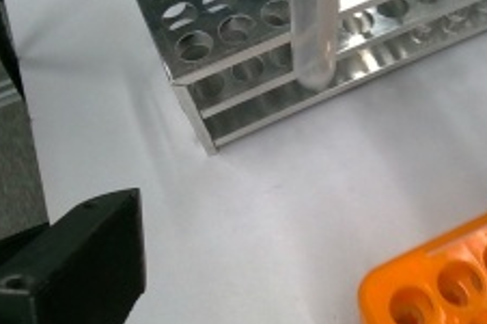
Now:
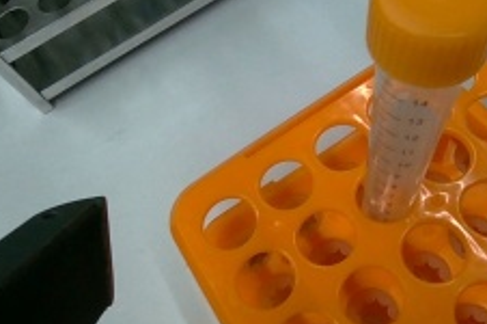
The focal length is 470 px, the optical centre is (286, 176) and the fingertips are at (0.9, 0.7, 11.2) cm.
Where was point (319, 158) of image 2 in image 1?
out of view
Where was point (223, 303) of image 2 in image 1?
out of view
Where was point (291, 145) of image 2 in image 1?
[465, 250]
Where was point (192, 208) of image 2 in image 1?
[380, 287]
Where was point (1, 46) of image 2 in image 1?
[201, 105]
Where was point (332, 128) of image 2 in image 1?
out of view
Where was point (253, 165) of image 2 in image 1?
[432, 260]
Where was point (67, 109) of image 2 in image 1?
[230, 155]
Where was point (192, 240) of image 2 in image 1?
[380, 316]
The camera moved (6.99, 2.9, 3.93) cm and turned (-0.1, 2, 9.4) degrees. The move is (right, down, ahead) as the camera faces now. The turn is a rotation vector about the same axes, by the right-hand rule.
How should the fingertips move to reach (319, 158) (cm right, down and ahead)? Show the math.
Same point in image 1: out of view, so can't triangulate
Depth by eye ≈ 15.8 cm
Right of the camera = (x − centre x) × depth ÷ focal length = (319 − 286) × 15.8 ÷ 470 = 1.1 cm
Down from the camera = (y − centre y) × depth ÷ focal length = (158 − 176) × 15.8 ÷ 470 = -0.6 cm
From the fingertips = (right, down, depth) − fingertips = (1.1, -0.6, 15.8) − (0.9, 0.7, 11.2) = (0.2, -1.3, 4.6) cm
Between the fingers? no
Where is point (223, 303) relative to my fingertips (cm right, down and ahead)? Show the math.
Same point in image 1: out of view, so can't triangulate
Depth by eye ≈ 13.9 cm
Right of the camera = (x − centre x) × depth ÷ focal length = (223 − 286) × 13.9 ÷ 470 = -1.9 cm
Down from the camera = (y − centre y) × depth ÷ focal length = (303 − 176) × 13.9 ÷ 470 = 3.8 cm
From the fingertips = (right, down, depth) − fingertips = (-1.9, 3.8, 13.9) − (0.9, 0.7, 11.2) = (-2.8, 3.1, 2.7) cm
Between the fingers? no
